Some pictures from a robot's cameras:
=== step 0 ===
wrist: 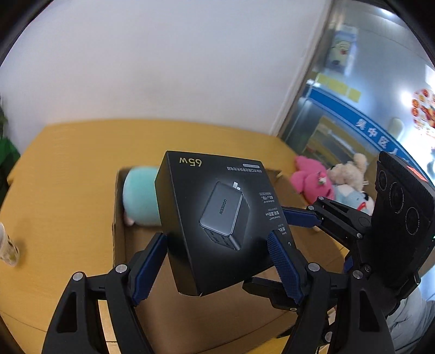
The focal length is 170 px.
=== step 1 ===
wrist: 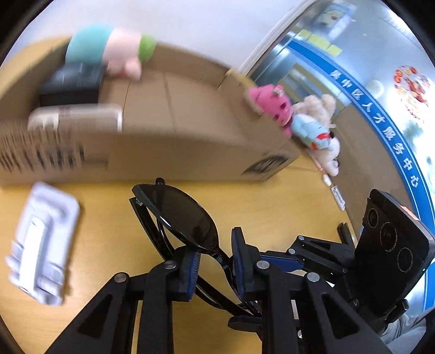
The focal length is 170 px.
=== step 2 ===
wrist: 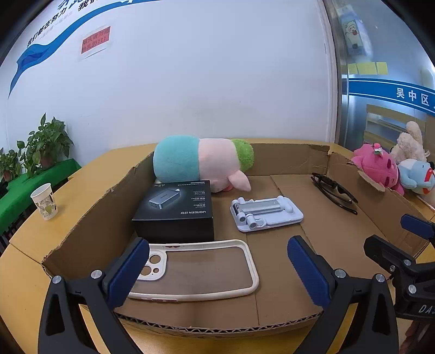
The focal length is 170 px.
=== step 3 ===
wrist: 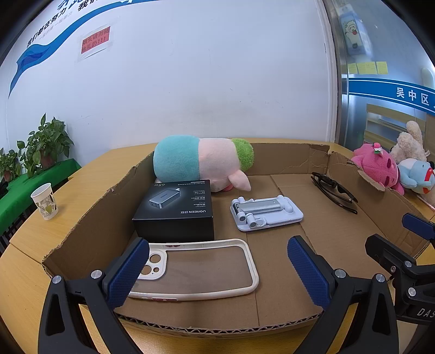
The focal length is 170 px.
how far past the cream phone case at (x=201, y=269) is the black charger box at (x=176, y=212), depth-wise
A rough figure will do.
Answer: 1 inch
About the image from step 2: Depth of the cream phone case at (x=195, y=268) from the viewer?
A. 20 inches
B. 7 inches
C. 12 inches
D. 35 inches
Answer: B
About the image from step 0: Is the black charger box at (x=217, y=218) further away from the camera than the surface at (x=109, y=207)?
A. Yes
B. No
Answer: B
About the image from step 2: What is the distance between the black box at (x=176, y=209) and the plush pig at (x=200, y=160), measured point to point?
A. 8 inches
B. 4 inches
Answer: B
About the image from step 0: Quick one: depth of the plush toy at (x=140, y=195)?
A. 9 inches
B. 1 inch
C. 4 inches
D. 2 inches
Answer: A
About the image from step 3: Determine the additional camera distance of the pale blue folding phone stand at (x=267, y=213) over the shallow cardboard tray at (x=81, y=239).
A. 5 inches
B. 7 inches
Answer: A
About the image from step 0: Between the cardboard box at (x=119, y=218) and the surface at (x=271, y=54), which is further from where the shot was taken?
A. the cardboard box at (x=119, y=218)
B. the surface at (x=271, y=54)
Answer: B
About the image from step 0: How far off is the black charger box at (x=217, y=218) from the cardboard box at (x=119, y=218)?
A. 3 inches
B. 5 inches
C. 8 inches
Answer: C
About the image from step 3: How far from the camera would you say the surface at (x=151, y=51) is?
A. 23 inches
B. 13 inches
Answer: A
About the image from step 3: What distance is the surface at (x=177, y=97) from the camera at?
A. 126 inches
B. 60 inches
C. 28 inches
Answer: C
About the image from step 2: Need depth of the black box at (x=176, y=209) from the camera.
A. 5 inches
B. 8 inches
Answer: B
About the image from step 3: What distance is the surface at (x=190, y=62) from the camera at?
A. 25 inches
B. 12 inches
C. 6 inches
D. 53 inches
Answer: A
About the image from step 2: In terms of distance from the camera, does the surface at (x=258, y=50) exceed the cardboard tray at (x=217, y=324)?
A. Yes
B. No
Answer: A
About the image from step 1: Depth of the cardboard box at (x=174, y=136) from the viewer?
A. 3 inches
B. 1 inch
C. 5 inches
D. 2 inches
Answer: C
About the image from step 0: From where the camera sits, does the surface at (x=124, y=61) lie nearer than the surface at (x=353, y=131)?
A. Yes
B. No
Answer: A
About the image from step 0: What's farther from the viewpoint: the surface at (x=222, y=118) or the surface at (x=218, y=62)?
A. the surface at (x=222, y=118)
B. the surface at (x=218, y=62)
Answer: A
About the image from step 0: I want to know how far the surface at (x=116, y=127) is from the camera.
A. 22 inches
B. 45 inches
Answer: A
